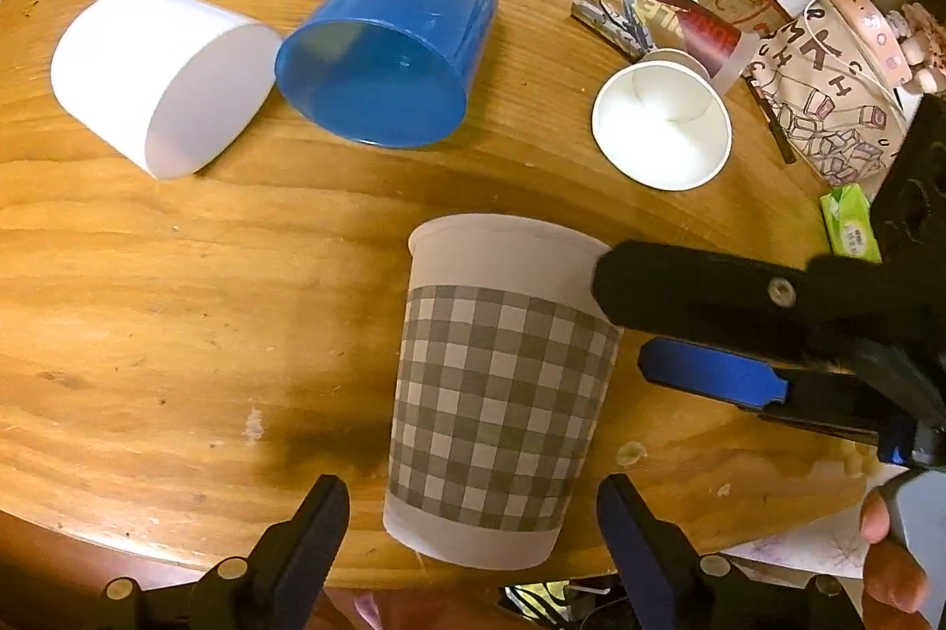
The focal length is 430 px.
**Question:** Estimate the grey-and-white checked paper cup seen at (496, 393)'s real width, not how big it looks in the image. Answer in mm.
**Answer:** 54

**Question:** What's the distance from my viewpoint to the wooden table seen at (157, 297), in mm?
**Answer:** 117

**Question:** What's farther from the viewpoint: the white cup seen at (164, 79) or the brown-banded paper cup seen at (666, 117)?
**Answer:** brown-banded paper cup

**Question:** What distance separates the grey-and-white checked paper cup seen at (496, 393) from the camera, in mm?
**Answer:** 94

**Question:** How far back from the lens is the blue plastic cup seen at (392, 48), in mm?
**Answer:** 104

